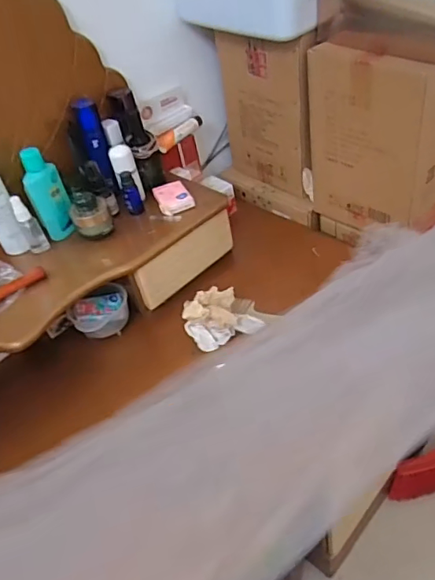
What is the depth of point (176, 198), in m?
0.887
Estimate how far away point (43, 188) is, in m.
0.796
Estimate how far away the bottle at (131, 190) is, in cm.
88.0
